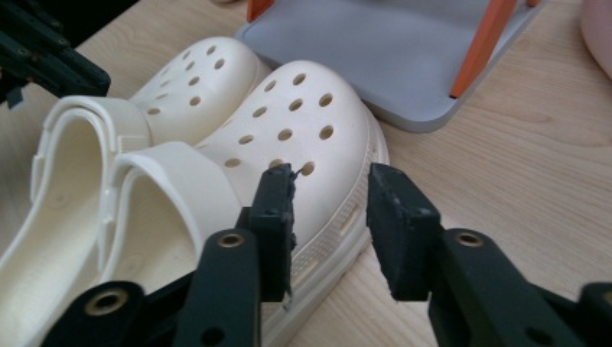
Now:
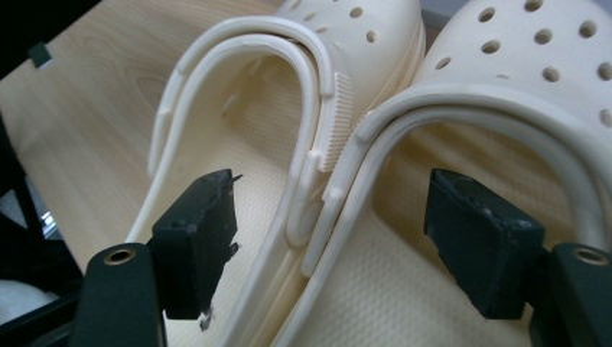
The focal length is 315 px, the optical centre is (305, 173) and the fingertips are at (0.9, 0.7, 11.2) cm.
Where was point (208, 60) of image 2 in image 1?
[60, 123]
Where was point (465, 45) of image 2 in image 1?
[248, 111]
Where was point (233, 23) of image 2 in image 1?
[66, 101]
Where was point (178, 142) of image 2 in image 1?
[50, 178]
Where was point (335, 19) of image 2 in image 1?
[179, 86]
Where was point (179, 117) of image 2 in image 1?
[49, 161]
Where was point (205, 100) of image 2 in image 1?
[72, 150]
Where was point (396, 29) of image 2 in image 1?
[220, 94]
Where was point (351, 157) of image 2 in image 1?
[113, 195]
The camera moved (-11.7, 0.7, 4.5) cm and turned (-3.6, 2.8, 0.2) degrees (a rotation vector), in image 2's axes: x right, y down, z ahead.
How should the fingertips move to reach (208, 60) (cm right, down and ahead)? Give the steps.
Match in image 1: (60, 123)
Lens distortion: small
Without the rotation = (60, 123) rotated by (3.6, -2.8, -0.2) degrees = (31, 101)
Parallax in x = 31 − 208 = -177 px
Pixels from centre = 31 − 305 = -274 px
Depth = (focal length × move right − pixels from centre × move ahead) ÷ parallax = (315 × (-11.7) − (-274) × 4.5) ÷ (-177) = (-3685.5 − (-1233)) ÷ (-177) = -2452.5 ÷ (-177) = 13.9 cm
Right of the camera = (x − centre x) × depth ÷ focal length = (208 − 305) × 13.9 ÷ 315 = -4.3 cm
Down from the camera = (y − centre y) × depth ÷ focal length = (60 − 173) × 13.9 ÷ 315 = -5.0 cm
From the fingertips = (right, down, depth) − fingertips = (-4.3, -5.0, 13.9) − (0.9, 0.7, 11.2) = (-5.2, -5.7, 2.7) cm
Between the fingers? no
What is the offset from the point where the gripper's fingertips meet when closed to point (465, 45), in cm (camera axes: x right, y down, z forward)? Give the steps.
Match in image 1: (248, 111)
Lens distortion: small
Without the rotation = (248, 111) rotated by (3.6, -2.8, -0.2) degrees = (231, 90)
Parallax in x = 231 − 465 = -234 px
Pixels from centre = 231 − 305 = -74 px
Depth = (focal length × move right − pixels from centre × move ahead) ÷ parallax = (315 × (-11.7) − (-74) × 4.5) ÷ (-234) = (-3685.5 − (-333)) ÷ (-234) = -3352.5 ÷ (-234) = 14.3 cm
Right of the camera = (x − centre x) × depth ÷ focal length = (465 − 305) × 14.3 ÷ 315 = 7.3 cm
Down from the camera = (y − centre y) × depth ÷ focal length = (45 − 173) × 14.3 ÷ 315 = -5.8 cm
From the fingertips = (right, down, depth) − fingertips = (7.3, -5.8, 14.3) − (0.9, 0.7, 11.2) = (6.4, -6.5, 3.1) cm
Between the fingers? no
